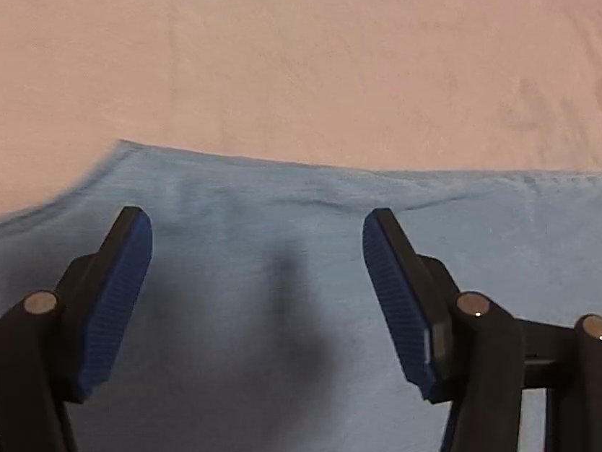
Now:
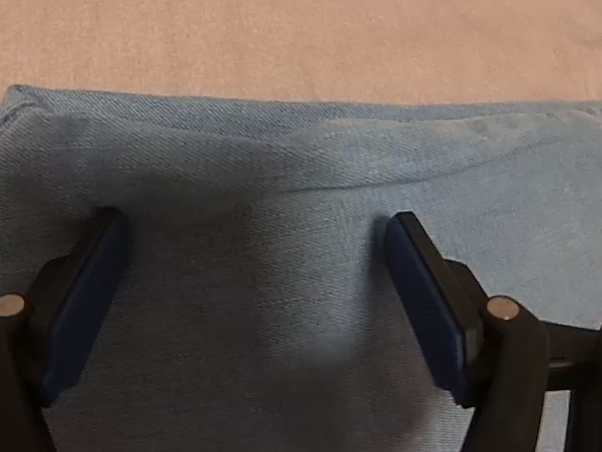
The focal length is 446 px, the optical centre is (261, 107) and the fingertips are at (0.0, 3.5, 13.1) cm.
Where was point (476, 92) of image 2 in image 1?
[424, 164]
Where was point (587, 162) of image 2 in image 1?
[505, 214]
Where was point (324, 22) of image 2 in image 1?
[322, 115]
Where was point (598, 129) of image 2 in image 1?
[514, 191]
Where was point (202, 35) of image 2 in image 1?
[243, 119]
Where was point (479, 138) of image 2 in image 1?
[423, 189]
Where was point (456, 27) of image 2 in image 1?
[412, 121]
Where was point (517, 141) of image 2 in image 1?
[450, 193]
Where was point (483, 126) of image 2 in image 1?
[426, 183]
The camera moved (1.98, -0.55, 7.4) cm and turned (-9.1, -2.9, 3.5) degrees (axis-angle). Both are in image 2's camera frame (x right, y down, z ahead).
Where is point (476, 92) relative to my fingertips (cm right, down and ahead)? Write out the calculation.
In image 1: (424, 164)
Lens distortion: too large to triangulate
Estimated depth ~ 15.6 cm
Right of the camera ~ 8.2 cm
Down from the camera ~ -0.6 cm
Offset = (right, down, depth) - fingertips = (8.2, -0.6, 15.6) - (0.0, 3.5, 13.1) = (8.2, -4.1, 2.5) cm
If I closed now, would that point be between the fingertips? no
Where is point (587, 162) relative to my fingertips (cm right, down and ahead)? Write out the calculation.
In image 1: (505, 214)
Lens distortion: too large to triangulate
Estimated depth ~ 14.9 cm
Right of the camera ~ 13.7 cm
Down from the camera ~ 2.3 cm
Offset = (right, down, depth) - fingertips = (13.7, 2.3, 14.9) - (0.0, 3.5, 13.1) = (13.7, -1.2, 1.8) cm
If I closed now, would that point be between the fingertips? no
